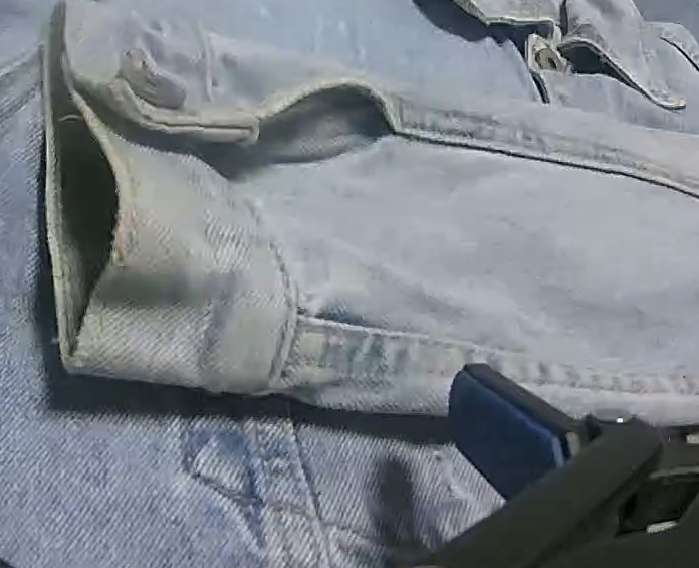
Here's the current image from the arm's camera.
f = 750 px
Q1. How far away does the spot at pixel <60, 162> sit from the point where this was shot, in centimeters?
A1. 15.5 centimeters or so.

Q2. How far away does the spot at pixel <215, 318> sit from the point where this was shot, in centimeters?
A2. 15.2 centimeters or so.

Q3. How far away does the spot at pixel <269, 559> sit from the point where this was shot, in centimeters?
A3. 13.4 centimeters or so.

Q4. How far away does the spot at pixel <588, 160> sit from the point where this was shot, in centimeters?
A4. 27.0 centimeters or so.

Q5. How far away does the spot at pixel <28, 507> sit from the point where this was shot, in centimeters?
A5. 11.8 centimeters or so.

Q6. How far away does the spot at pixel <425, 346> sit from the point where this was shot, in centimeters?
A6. 18.4 centimeters or so.

